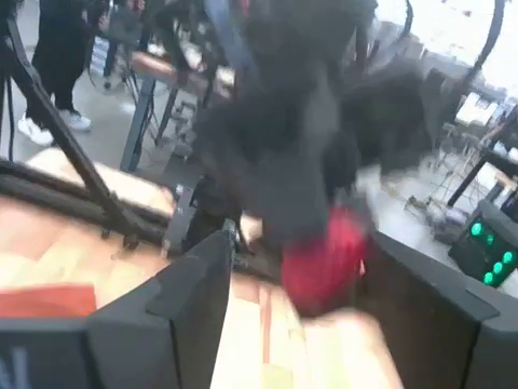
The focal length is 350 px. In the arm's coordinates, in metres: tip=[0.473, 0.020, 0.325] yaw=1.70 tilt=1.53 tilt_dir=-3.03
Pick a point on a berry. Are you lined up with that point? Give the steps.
Berry: at (328, 259)
Going straight down, the gripper lands at: (292, 252)
Error right in the picture ≈ 0.008 m
Error up in the picture ≈ -0.007 m
Picture right, in the arm's axes = (cos(yaw), sin(yaw)) = (cos(1.70), sin(1.70)) = (-0.129, 0.992)
Picture up, in the arm's axes = (-sin(yaw), cos(yaw)) = (-0.992, -0.129)
Move = error right × picture right + error up × picture up = 0.008 × (-0.129, 0.992) + (-0.007) × (-0.992, -0.129) = (0.006, 0.009) m
Goal = tip + move = (0.473, 0.020) + (0.006, 0.009) = (0.479, 0.029) m
Length of the move = √(0.006² + 0.009²) = 0.011 m
Lined up (within 0.02 m)? 0.011 < 0.02, so yes
